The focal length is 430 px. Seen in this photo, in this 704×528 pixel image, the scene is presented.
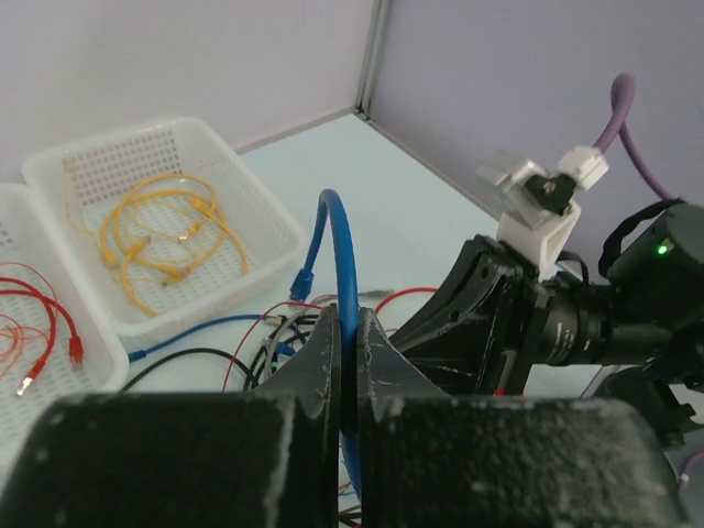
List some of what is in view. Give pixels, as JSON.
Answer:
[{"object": "blue cable", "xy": [343, 252]}]

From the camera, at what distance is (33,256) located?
581 millimetres

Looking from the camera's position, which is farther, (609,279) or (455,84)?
(455,84)

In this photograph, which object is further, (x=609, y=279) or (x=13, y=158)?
(x=13, y=158)

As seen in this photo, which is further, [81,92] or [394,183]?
[394,183]

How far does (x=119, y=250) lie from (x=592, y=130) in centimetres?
76.2

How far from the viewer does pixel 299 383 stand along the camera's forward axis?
8.4 centimetres

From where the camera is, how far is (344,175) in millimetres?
832

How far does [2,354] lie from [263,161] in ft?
1.642

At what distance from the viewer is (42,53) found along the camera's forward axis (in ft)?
1.720

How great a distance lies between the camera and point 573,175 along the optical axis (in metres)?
0.229

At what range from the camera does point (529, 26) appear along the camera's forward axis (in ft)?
2.271

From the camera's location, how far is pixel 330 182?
2.667ft

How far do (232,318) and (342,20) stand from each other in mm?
612

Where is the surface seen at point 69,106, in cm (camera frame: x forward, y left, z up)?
(58.3, 39.2, 22.1)

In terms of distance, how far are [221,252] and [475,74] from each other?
0.562 metres

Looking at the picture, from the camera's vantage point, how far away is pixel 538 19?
0.678 meters

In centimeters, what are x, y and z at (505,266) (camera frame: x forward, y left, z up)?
(24.9, -8.7, 0.0)
